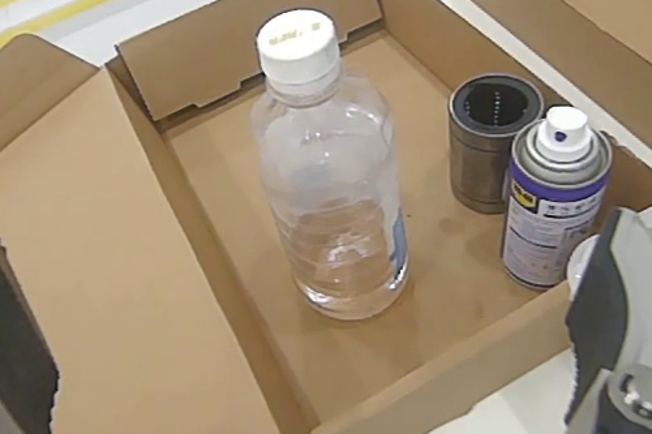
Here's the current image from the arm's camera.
With the gripper camera fixed, should the metal cylinder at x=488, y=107 be shifted right or left to centre it horizontally?
left
Which way must the spray can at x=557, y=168 move to reach the bottle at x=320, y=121, left or right?
left
So the gripper opens to 3 cm. Is the bottle too wide for it?
yep
